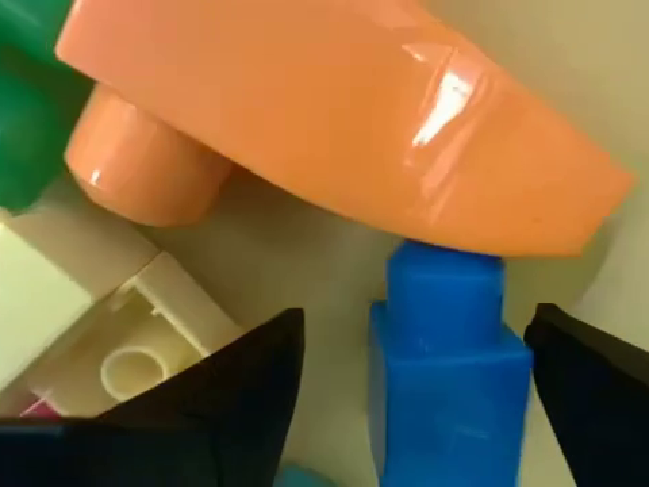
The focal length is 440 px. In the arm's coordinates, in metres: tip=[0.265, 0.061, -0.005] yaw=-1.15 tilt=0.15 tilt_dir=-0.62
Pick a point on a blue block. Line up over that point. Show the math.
Blue block: pixel (452, 365)
Spot straight below the gripper: (415, 324)
Gap right in the image: about 0.002 m
Gap up in the image: about 0.002 m
Image right, in the arm's axes = (cos(yaw), sin(yaw)) = (cos(-1.15), sin(-1.15)) = (0.408, -0.913)
Image up, in the arm's axes = (-sin(yaw), cos(yaw)) = (0.913, 0.408)
Move = gap right * image right + gap up * image up = 0.002 * (0.408, -0.913) + 0.002 * (0.913, 0.408) = (0.003, -0.001) m
Target = tip + move = (0.265, 0.061) + (0.003, -0.001) = (0.268, 0.060) m
Length of the move = sqrt(0.003^2 + (-0.001)^2) = 0.003 m
Lined up before moving (within 0.02 m)? 0.003 < 0.02, so yes
